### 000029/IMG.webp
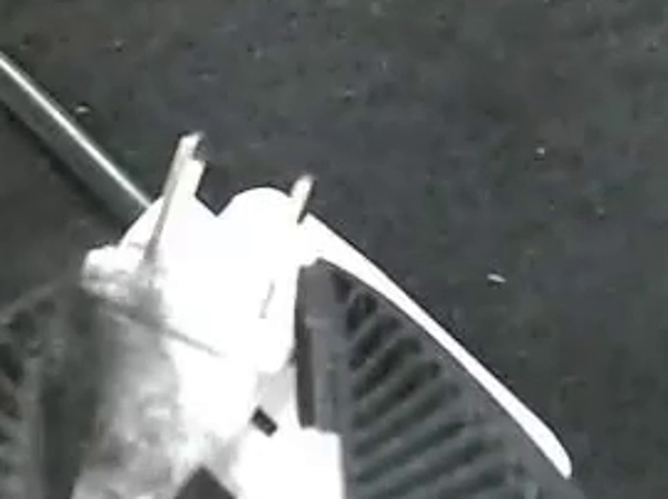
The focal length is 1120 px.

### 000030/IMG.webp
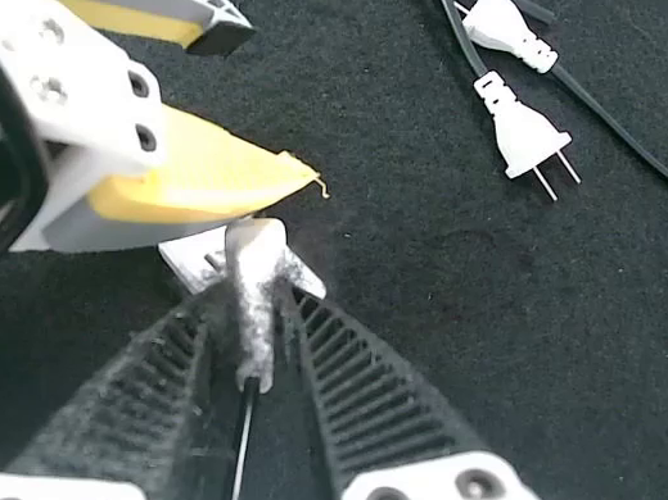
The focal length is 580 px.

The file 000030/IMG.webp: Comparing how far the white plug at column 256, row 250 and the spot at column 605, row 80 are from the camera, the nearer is the white plug at column 256, row 250.
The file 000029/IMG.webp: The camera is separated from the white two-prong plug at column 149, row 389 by 12.5 centimeters.
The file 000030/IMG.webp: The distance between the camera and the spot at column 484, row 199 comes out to 21.7 centimeters.
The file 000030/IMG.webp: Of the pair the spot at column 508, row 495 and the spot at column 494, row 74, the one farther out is the spot at column 494, row 74.
